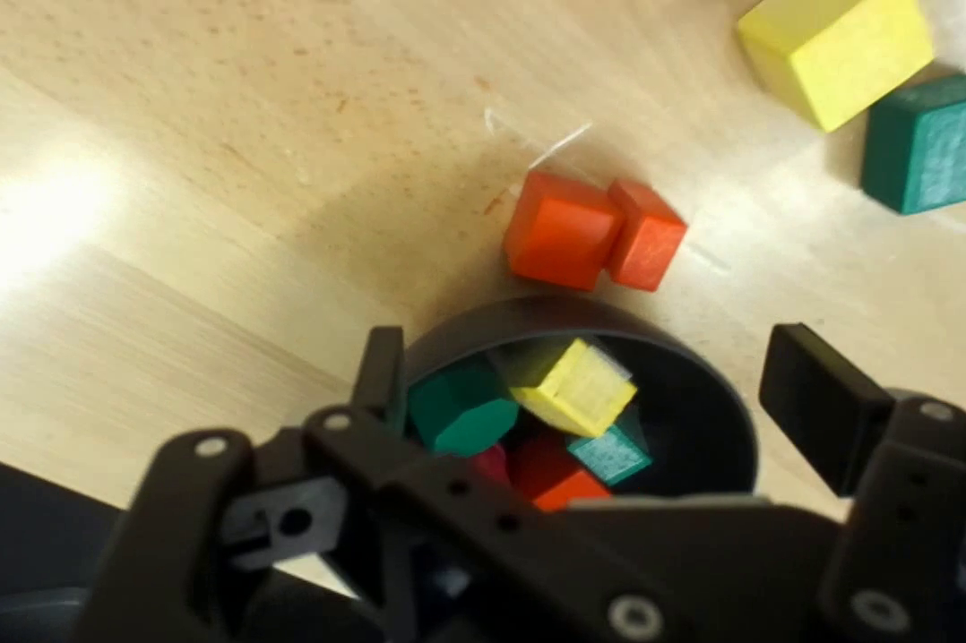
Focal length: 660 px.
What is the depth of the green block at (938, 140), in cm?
24.9
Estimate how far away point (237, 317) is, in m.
0.28
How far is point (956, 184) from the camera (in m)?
0.25
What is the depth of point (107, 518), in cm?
113.8
